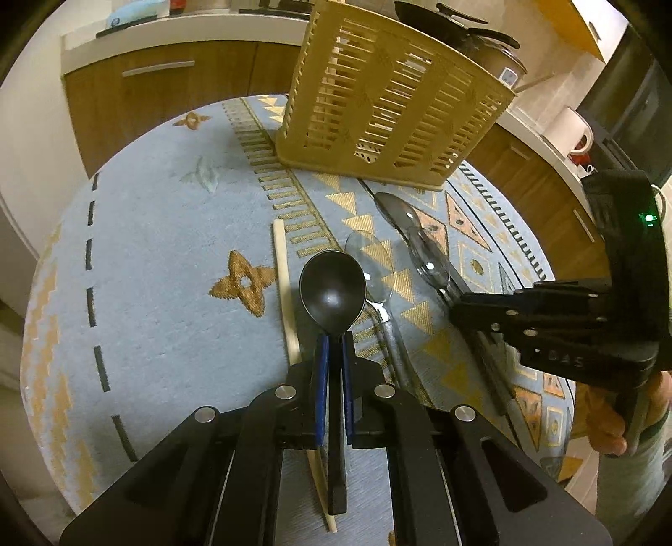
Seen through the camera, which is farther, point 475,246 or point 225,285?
point 475,246

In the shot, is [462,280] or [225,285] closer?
[225,285]

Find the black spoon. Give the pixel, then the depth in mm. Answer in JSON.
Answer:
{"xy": [332, 290], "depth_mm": 129}

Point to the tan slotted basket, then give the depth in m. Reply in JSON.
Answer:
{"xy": [391, 97], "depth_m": 0.154}

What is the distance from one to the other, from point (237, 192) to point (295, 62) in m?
0.350

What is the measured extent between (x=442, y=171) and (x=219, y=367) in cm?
26.3

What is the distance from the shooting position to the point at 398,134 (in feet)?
0.616

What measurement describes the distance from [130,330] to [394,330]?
0.532 ft

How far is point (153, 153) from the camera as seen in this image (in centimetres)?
17.1

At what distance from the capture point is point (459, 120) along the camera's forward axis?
0.573 feet

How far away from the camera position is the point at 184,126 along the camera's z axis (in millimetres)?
198

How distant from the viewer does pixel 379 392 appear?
0.248 ft

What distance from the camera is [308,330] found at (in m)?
0.145

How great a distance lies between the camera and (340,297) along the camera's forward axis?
0.129m

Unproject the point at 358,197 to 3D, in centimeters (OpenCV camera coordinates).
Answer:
(1.9, -6.9, 21.2)

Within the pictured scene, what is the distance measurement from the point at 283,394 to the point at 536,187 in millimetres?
1158

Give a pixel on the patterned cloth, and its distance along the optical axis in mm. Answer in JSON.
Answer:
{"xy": [168, 261], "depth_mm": 136}

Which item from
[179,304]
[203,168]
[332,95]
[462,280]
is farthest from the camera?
[462,280]

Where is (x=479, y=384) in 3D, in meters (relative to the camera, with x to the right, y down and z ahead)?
(0.108, 0.079, 0.162)

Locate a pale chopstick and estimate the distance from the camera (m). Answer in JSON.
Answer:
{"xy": [286, 294], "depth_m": 0.150}

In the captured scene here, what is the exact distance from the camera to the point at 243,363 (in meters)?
0.125
